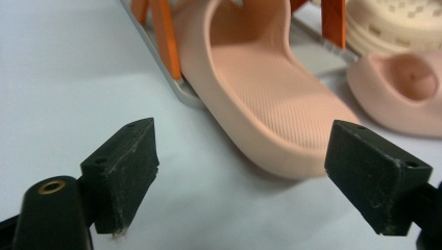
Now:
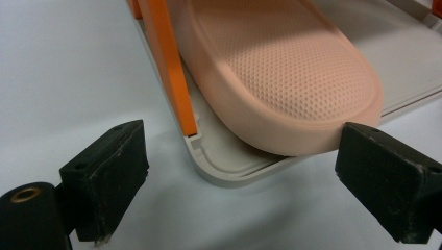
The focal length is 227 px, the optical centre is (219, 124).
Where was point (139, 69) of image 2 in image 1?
[141, 51]
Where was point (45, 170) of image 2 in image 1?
[87, 95]
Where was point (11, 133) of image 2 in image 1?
[63, 77]
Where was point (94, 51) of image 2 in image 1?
[110, 40]
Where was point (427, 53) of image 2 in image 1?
[317, 56]
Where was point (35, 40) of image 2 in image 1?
[68, 30]
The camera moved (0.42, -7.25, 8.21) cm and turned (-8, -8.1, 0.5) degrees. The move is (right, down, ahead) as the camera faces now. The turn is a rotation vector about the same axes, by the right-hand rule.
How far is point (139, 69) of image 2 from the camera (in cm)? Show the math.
Same point in image 1: (141, 51)
Lens distortion: small
With the camera's turn undone = (141, 51) rotated by (8, 8.1, -0.5) degrees = (171, 18)
Shift in y = 18 - 69 = -51 px
Pixels from centre = 18 - 124 = -106 px
Depth = (focal length * move down - pixels from centre * move ahead) / shift = (227 * (-7.25) - (-106) * 8.21) / (-51) = (-1645.75 - (-870.26)) / (-51) = -775.49 / (-51) = 15.2 cm
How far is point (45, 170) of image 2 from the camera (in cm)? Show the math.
Same point in image 1: (87, 95)
Lens distortion: small
With the camera's turn undone = (87, 95) rotated by (8, 8.1, -0.5) degrees = (124, 66)
Shift in y = 66 - 170 = -104 px
Pixels from centre = 66 - 124 = -58 px
Depth = (focal length * move down - pixels from centre * move ahead) / shift = (227 * (-7.25) - (-58) * 8.21) / (-104) = (-1645.75 - (-476.18)) / (-104) = -1169.57 / (-104) = 11.2 cm
